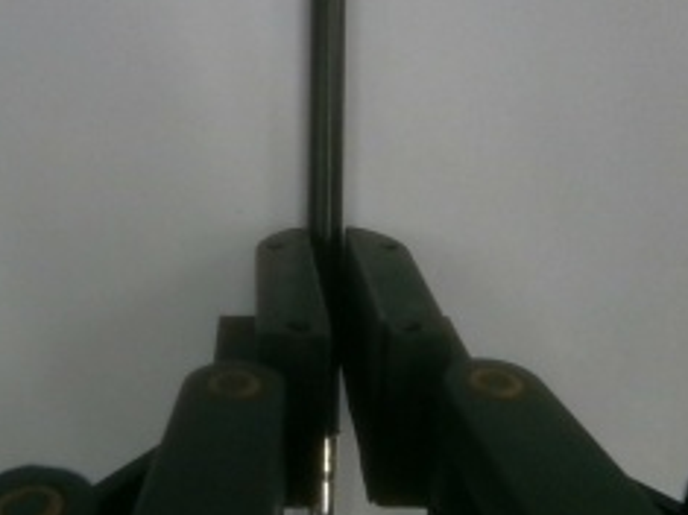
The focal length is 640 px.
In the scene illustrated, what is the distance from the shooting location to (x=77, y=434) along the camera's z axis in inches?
4.33

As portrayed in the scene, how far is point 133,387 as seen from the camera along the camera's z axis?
4.36 inches

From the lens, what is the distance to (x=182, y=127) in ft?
0.353

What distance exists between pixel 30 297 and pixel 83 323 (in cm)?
1.0

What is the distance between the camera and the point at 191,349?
0.111 metres

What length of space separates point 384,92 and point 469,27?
0.018 m

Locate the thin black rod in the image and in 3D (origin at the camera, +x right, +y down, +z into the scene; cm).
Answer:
(326,62), at (-0.3, -3.3, 10.8)

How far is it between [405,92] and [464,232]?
2.7 centimetres

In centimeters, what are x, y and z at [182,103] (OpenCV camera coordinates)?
(-2.8, -2.7, 10.7)

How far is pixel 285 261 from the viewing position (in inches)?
3.48

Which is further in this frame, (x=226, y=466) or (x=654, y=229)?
(x=654, y=229)

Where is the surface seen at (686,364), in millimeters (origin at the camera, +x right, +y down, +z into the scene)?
(61, 19, 124)

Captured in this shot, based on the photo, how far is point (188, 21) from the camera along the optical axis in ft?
0.347

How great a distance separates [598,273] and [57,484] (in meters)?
0.098

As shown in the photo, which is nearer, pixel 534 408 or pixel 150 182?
pixel 534 408

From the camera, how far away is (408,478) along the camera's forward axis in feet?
0.242

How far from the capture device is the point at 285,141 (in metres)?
0.110
